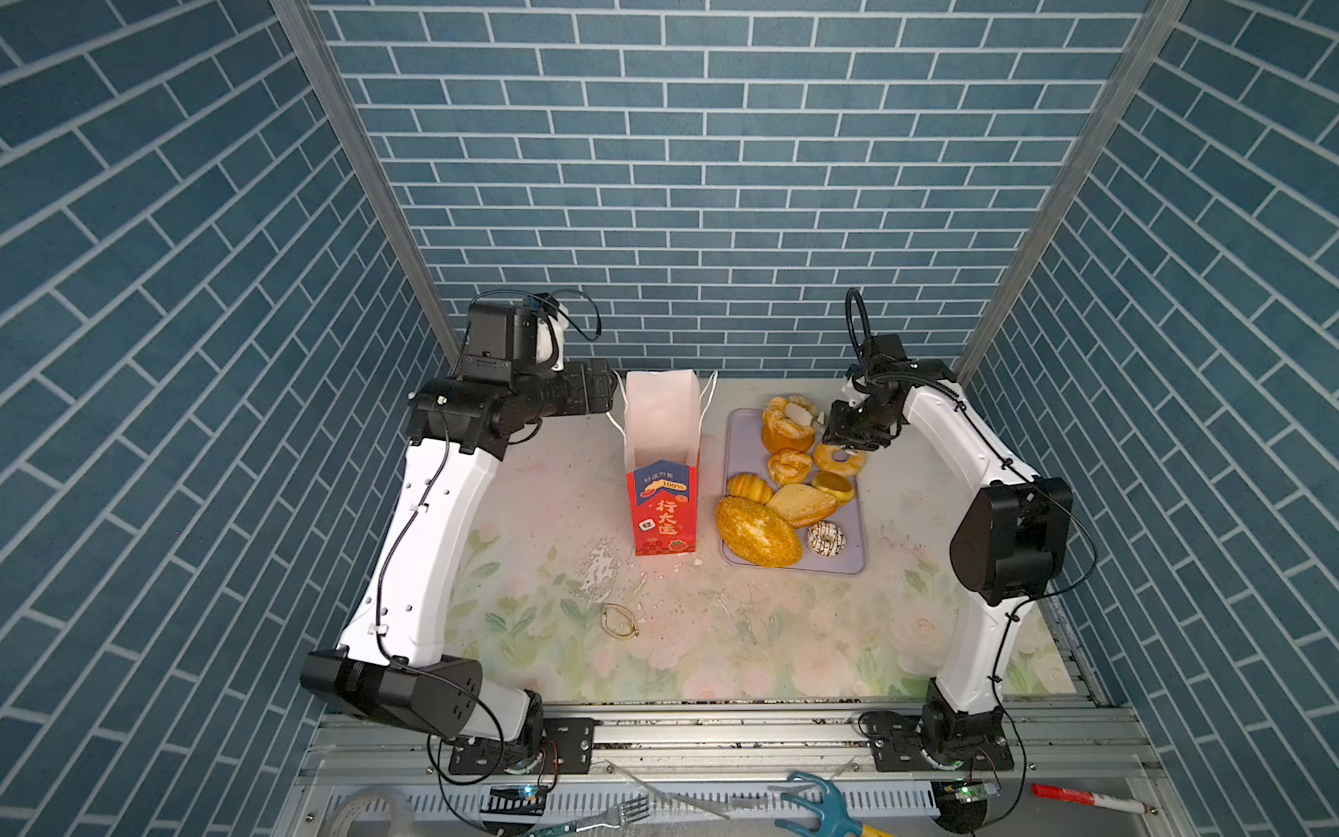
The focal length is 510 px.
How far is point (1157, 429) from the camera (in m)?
0.740
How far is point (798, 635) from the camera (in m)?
0.857
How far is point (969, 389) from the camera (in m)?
1.270
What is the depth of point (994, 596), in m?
0.555
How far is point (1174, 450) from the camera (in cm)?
71.0
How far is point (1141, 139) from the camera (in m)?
0.775
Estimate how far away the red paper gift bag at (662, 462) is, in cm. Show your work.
Opposite edges: (662, 366), (662, 557)
True size ≈ 34.7 cm
Apparent size = 557 - 366 = 191 px
Depth = focal length * true size / apparent size = 510 * 34.7 / 191 = 92.7 cm
